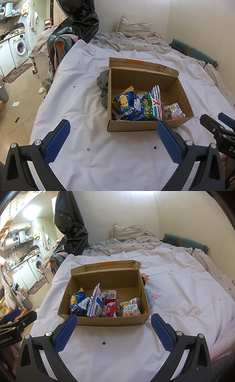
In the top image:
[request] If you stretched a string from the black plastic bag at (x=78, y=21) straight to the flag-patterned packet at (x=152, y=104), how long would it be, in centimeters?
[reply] 89
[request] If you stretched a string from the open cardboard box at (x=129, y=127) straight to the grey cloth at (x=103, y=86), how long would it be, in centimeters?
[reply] 22
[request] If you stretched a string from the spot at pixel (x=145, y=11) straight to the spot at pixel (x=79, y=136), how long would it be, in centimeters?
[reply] 199
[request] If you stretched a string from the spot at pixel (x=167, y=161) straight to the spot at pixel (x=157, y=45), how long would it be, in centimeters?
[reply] 117
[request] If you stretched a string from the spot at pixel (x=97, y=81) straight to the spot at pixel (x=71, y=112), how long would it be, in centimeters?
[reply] 20
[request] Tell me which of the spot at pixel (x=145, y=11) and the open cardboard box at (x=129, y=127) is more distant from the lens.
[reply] spot at pixel (x=145, y=11)
